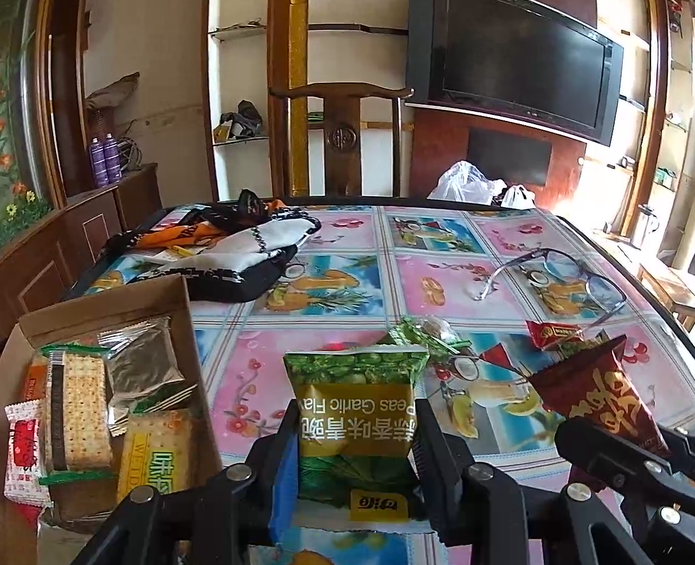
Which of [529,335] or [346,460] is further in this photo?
[529,335]

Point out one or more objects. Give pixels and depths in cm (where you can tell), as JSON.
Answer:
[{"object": "small red-and-white wrapped sweet", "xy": [25, 453]}, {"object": "silver foil sachet", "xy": [142, 358], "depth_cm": 20.7}]

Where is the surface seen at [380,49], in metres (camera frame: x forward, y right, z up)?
(1.220, 0.131, 1.046)

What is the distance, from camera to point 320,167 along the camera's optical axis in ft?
4.896

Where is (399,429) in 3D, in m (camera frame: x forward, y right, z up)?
(0.095, 0.016, -0.045)

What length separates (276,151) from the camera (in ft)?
4.354

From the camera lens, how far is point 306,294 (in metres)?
0.334

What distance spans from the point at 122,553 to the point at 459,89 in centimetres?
159.0

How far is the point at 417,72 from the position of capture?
3.882 feet

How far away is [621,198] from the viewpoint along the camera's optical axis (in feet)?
5.294

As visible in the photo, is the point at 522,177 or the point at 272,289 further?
the point at 522,177

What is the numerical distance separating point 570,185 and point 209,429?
209.0 centimetres

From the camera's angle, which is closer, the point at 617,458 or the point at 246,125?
the point at 617,458

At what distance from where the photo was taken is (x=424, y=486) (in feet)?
0.265

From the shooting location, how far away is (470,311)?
1.015ft

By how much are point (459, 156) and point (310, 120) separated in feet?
2.362

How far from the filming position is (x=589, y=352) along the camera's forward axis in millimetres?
116

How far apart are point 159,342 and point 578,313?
0.407 meters
